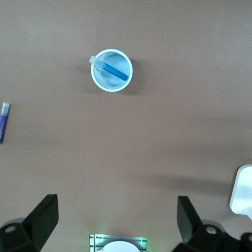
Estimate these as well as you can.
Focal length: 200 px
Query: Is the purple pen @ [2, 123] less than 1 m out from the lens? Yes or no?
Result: yes
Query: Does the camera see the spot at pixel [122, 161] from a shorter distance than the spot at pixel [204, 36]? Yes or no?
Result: no
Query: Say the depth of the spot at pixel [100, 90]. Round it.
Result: 0.55 m
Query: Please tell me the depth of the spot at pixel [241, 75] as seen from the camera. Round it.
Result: 0.52 m
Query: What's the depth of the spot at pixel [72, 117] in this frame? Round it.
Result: 0.58 m
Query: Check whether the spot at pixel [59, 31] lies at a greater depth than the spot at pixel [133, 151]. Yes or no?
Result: no
